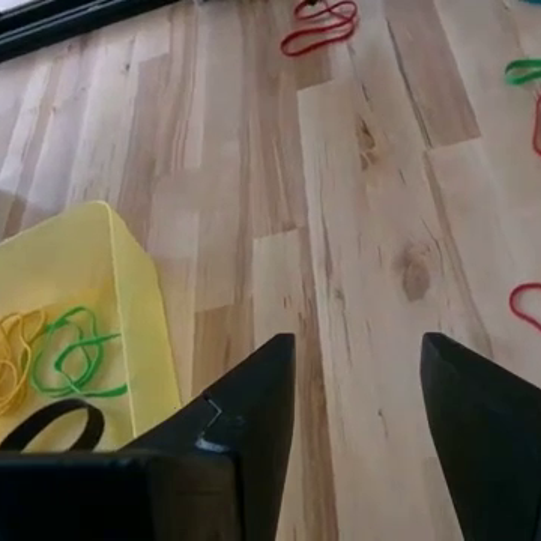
- the shallow translucent yellow plastic bin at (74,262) left/right of gripper: left
- gripper approach distance the shallow translucent yellow plastic bin: 0.241 m
